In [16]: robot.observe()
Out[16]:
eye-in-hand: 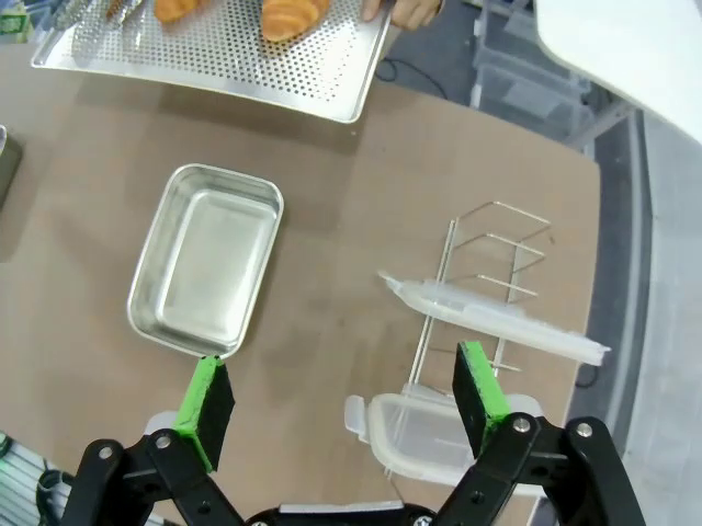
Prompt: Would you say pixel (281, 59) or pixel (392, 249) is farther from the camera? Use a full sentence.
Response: Of pixel (281, 59) and pixel (392, 249), the more distant from the viewpoint is pixel (392, 249).

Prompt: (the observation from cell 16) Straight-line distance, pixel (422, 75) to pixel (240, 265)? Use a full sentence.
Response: Measured in 3D, the distance from pixel (422, 75) to pixel (240, 265) is 1349 millimeters.

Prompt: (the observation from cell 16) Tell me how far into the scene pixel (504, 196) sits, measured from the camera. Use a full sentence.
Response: The distance from the camera to pixel (504, 196) is 464 millimeters.

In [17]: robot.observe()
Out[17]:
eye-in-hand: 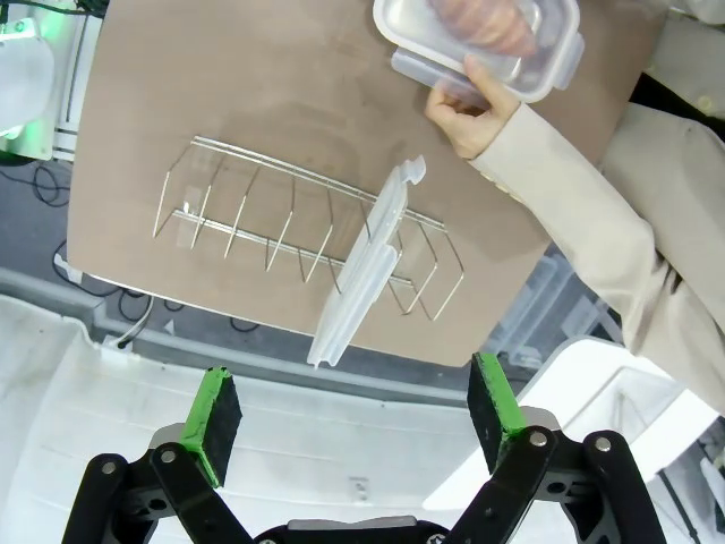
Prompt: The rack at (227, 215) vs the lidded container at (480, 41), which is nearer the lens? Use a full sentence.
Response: In this photo, of the rack at (227, 215) and the lidded container at (480, 41), the one closer to the camera is the lidded container.

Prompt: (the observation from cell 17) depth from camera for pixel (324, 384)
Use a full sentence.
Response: Pixel (324, 384) appears at a camera distance of 1842 millimeters.

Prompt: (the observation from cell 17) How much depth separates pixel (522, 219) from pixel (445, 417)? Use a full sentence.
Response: How much farther pixel (445, 417) is than pixel (522, 219) from the camera: 1498 millimeters.

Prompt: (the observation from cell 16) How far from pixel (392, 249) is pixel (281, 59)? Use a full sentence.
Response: Between pixel (281, 59) and pixel (392, 249), the distance is 236 millimeters.

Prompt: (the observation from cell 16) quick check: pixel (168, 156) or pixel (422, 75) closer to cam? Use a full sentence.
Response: Looking at pixel (168, 156) and pixel (422, 75), the camera sits closer to pixel (168, 156).

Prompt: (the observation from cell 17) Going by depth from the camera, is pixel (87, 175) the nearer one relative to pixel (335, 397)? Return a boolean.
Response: True

